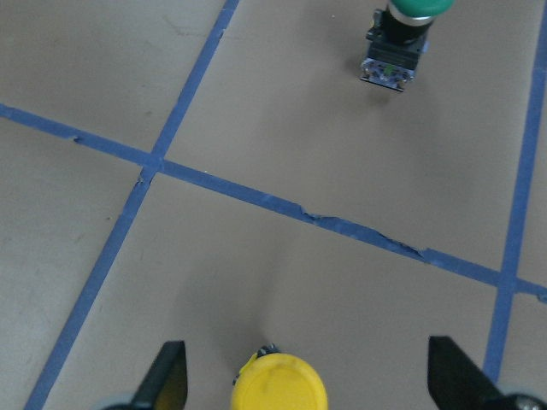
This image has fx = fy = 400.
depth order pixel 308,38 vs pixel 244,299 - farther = pixel 308,38
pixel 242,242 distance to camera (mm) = 249
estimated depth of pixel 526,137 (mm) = 265
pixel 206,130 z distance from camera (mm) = 273
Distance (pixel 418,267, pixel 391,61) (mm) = 132
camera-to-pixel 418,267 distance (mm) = 242
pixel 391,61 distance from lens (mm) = 256
